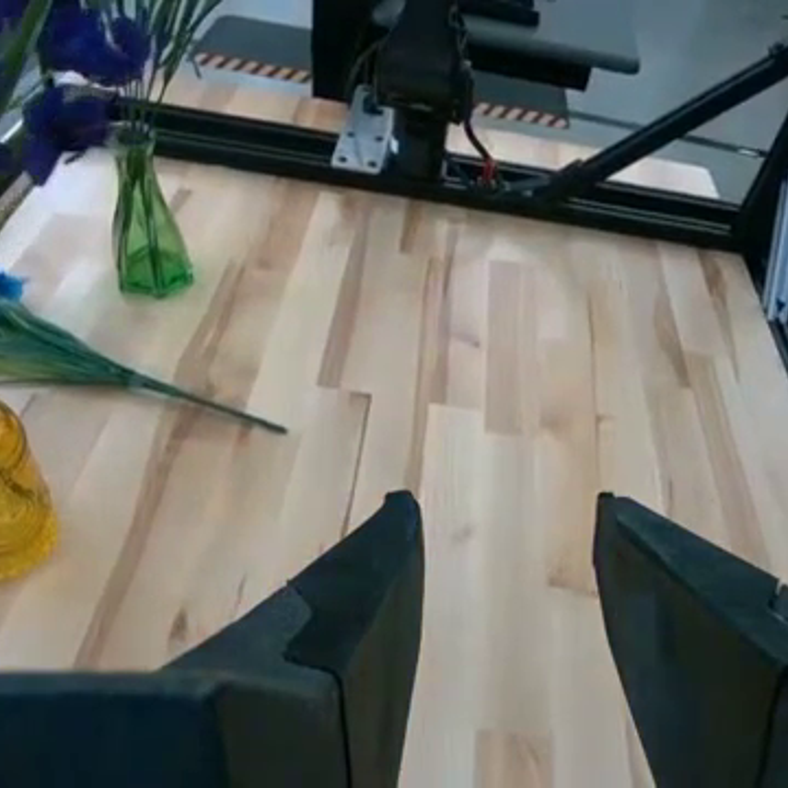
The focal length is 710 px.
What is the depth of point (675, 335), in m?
0.65
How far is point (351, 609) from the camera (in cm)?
6.9
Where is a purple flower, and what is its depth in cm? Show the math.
Pixel: (64, 121)
Endpoints: (24, 149), (102, 96)
Span in pixels = √((102 - 24)² + (149 - 96)²) = 94 px
Real span ≈ 3.3 cm
Distance from the camera = focal length × real span / span in pixels = 710 × 3.3 / 94 = 24.9 cm
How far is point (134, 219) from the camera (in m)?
0.54
